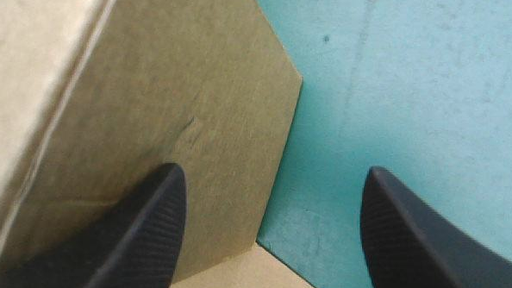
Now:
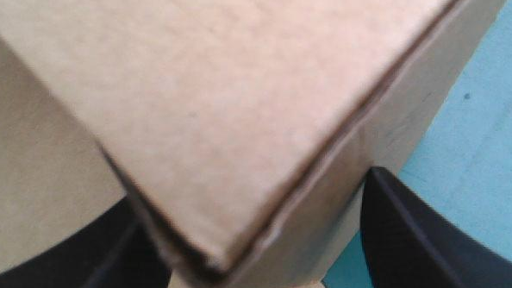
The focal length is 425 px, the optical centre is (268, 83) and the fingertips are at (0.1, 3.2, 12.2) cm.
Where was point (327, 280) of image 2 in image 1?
[263, 241]
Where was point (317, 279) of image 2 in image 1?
[252, 243]
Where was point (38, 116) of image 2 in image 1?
out of view
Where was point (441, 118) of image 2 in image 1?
[313, 66]
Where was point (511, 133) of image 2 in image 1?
[372, 57]
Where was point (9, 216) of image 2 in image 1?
out of view
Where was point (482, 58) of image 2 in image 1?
out of view
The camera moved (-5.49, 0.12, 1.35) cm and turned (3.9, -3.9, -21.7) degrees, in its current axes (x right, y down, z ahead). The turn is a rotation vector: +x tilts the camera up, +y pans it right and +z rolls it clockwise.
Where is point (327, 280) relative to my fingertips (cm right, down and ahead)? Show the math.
In image 1: (263, 241)
Lens distortion: small
With the camera's turn undone = (263, 241) rotated by (-3.9, 3.9, 21.7) degrees = (226, 266)
Disparity in x = 226 - 327 = -101 px
Pixels from centre = 226 - 268 = -42 px
Depth = (focal length * move right - pixels from centre * move ahead) / disparity = (425 * (-5.49) - (-42) * 1.35) / (-101) = (-2333.25 - (-56.7)) / (-101) = -2276.55 / (-101) = 22.5 cm
Right of the camera = (x - centre x) * depth / focal length = (327 - 268) * 22.5 / 425 = 3.1 cm
Down from the camera = (y - centre y) * depth / focal length = (280 - 83) * 22.5 / 425 = 10.4 cm
Offset = (right, down, depth) - fingertips = (3.1, 10.4, 22.5) - (0.1, 3.2, 12.2) = (3.0, 7.2, 10.3) cm
If I closed now, would that point be between the fingertips? no
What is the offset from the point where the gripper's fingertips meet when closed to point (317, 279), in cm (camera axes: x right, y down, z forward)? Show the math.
In image 1: (252, 243)
Lens distortion: small
With the camera's turn undone = (252, 243) rotated by (-3.9, 3.9, 21.7) degrees = (215, 263)
Disparity in x = 215 - 317 = -102 px
Pixels from centre = 215 - 268 = -53 px
Depth = (focal length * move right - pixels from centre * move ahead) / disparity = (425 * (-5.49) - (-53) * 1.35) / (-102) = (-2333.25 - (-71.55)) / (-102) = -2261.7 / (-102) = 22.2 cm
Right of the camera = (x - centre x) * depth / focal length = (317 - 268) * 22.2 / 425 = 2.6 cm
Down from the camera = (y - centre y) * depth / focal length = (279 - 83) * 22.2 / 425 = 10.2 cm
Offset = (right, down, depth) - fingertips = (2.6, 10.2, 22.2) - (0.1, 3.2, 12.2) = (2.5, 7.0, 10.0) cm
If I closed now, would that point be between the fingertips? no
